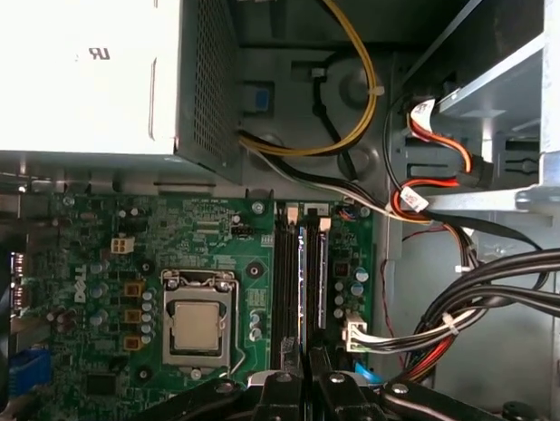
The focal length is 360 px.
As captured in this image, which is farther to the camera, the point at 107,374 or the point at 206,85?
the point at 107,374

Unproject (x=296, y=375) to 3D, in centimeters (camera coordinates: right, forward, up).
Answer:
(0.5, 11.0, -5.1)

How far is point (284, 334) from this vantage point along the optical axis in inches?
9.49

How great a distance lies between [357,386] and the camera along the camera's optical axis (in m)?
0.101

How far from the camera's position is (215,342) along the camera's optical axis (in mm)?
241

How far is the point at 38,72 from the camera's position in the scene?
4.16 inches

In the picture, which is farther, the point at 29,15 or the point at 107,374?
the point at 107,374

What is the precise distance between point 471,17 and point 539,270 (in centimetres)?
12.0

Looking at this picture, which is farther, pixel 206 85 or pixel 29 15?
pixel 206 85

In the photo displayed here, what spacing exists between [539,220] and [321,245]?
120mm

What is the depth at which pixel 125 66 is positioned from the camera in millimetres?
105

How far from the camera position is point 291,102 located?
0.256m

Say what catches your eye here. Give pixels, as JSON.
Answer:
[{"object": "ram", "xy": [303, 290]}]

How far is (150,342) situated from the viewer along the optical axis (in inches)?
9.70

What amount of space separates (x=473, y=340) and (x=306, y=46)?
246 millimetres

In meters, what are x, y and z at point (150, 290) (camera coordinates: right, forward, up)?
(-0.088, 0.243, -0.054)

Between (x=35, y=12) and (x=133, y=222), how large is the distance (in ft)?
0.523

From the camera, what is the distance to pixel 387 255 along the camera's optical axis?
249mm
